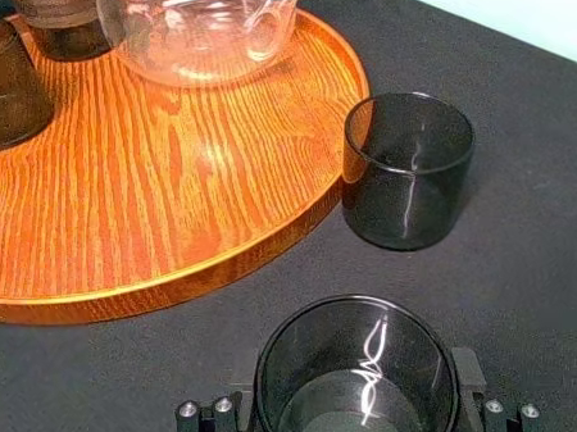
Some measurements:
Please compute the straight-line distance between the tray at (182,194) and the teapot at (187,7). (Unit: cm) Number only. 12.4
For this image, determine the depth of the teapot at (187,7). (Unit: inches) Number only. 13.0
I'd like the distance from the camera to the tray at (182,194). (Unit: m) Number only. 0.304
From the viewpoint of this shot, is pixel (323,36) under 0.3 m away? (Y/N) N
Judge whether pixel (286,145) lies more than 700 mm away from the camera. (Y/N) N
